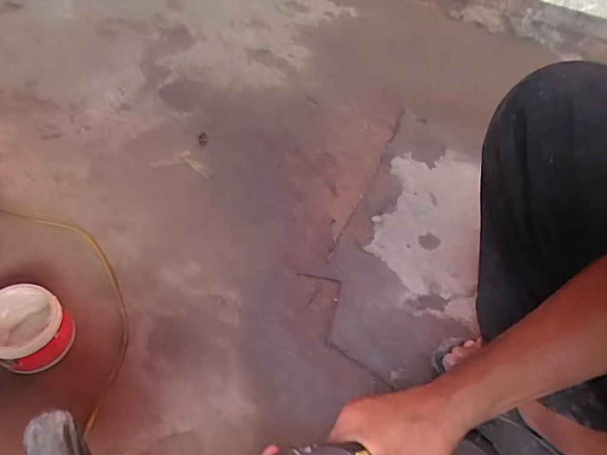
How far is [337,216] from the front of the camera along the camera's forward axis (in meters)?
0.852

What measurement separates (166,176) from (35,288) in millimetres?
330

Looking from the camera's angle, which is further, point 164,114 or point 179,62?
point 179,62

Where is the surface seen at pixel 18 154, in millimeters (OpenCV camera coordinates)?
(-563, -144, 889)

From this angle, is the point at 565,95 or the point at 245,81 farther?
the point at 245,81

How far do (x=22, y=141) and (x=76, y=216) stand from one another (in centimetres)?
24.9

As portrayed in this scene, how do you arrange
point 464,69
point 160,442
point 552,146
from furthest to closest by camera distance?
point 464,69
point 160,442
point 552,146

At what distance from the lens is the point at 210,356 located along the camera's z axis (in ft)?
2.185

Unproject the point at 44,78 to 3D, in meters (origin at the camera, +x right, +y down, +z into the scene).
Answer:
(-0.596, -0.343, 1.043)

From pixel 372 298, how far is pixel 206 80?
25.93 inches

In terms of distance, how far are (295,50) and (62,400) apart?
969mm

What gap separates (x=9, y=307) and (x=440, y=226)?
729mm

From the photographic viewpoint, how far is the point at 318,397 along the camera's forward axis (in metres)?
0.650

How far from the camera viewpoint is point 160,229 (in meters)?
0.805

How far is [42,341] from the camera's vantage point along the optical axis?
59.3cm

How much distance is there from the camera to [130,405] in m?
0.614

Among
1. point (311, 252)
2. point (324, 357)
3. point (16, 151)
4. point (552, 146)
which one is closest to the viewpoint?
point (552, 146)

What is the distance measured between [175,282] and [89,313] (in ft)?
0.447

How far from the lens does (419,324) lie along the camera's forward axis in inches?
28.63

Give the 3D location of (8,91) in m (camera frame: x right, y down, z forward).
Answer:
(-0.662, -0.304, 1.013)

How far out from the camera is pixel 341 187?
90.0 cm

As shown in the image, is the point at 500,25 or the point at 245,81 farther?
the point at 500,25

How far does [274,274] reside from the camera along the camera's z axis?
2.520 ft
